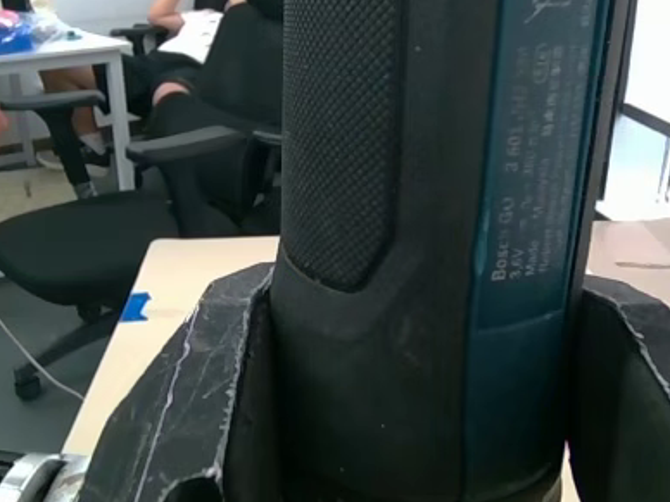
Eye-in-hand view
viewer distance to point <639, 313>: 3 inches
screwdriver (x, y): <455, 145>
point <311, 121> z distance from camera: 3 inches
